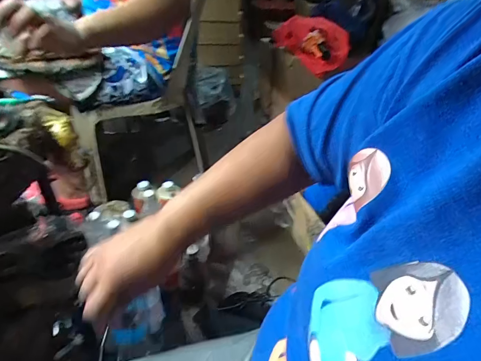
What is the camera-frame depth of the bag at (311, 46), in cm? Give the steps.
Opposite edges: (286, 20), (343, 64)
Real span parallel to the image plane ≈ 23.4 cm
Span in pixels = √((343 - 286)² + (64 - 20)²) = 72 px
Focal length ≈ 320 px
Distance from the camera = focal length × real span / span in pixels = 320 × 23.4 / 72 = 104.0 cm
